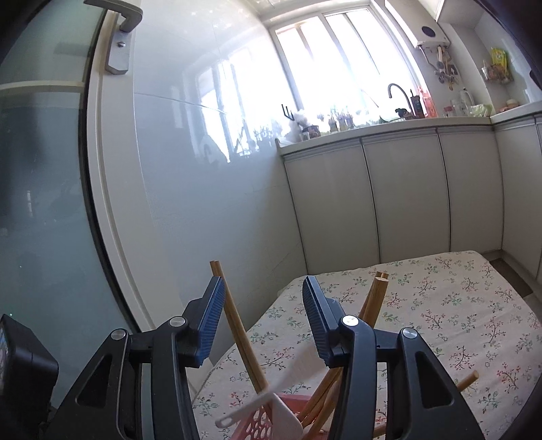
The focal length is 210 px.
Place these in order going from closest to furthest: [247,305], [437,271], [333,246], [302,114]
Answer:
[437,271] < [247,305] < [333,246] < [302,114]

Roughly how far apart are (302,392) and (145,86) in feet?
2.228

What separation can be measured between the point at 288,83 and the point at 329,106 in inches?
16.86

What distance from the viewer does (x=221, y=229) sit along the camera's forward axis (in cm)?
56.3

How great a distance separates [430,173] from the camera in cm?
70.2

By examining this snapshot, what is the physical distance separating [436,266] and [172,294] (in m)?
0.582

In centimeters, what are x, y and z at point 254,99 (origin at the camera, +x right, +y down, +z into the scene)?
(-4.6, -60.8, 84.4)

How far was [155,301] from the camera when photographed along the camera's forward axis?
0.753ft

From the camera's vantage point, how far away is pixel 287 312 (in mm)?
439

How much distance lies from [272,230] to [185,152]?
465mm

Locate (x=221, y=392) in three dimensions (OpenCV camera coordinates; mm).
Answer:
(-67, 250, 241)

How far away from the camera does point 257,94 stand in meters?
0.875

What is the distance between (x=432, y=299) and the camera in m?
0.309

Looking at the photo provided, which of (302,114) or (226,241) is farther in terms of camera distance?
(302,114)

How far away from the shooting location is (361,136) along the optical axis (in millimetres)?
808

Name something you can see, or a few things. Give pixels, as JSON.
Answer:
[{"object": "white rice paddle", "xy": [249, 411]}]

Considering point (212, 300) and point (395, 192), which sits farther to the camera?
point (395, 192)

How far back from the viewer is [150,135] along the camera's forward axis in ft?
1.235
